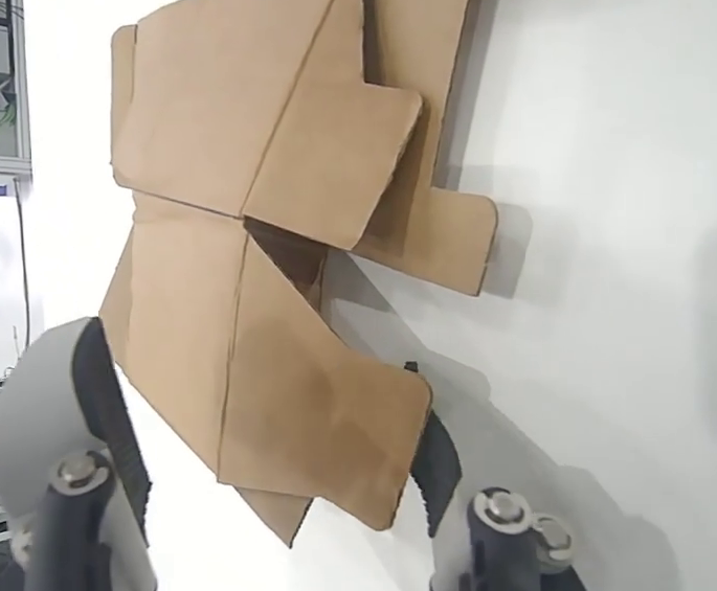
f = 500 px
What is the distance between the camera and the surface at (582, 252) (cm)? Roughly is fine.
11 cm

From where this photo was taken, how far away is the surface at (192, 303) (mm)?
153 mm

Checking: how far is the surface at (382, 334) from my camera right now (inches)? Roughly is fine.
6 in

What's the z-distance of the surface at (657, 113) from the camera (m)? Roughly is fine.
0.10 m

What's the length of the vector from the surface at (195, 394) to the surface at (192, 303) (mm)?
29 mm

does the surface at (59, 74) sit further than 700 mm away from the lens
No

